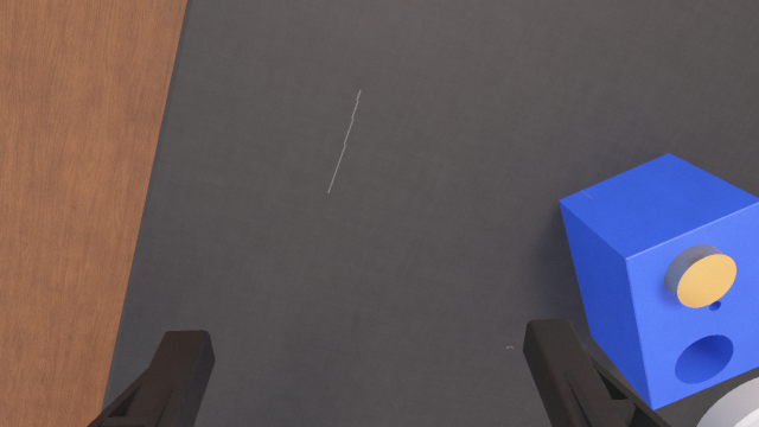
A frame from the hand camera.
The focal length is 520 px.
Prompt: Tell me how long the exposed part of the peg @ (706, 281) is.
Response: About 0.8 cm.

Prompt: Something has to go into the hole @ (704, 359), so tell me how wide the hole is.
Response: About 2.8 cm.

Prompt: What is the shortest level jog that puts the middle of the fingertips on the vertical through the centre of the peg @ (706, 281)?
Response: About 14.1 cm.

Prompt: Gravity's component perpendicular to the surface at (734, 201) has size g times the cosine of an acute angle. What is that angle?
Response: About 90 degrees.

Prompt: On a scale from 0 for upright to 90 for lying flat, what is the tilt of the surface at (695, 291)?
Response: About 90 degrees.

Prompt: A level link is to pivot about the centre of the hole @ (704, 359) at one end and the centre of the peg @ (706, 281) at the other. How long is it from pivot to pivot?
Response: About 5.2 cm.

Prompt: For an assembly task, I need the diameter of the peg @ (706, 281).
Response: About 2.4 cm.

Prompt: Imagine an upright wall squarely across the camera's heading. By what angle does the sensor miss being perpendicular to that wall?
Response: About 28 degrees.

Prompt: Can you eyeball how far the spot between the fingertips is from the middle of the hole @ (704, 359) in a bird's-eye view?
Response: About 17.8 cm.

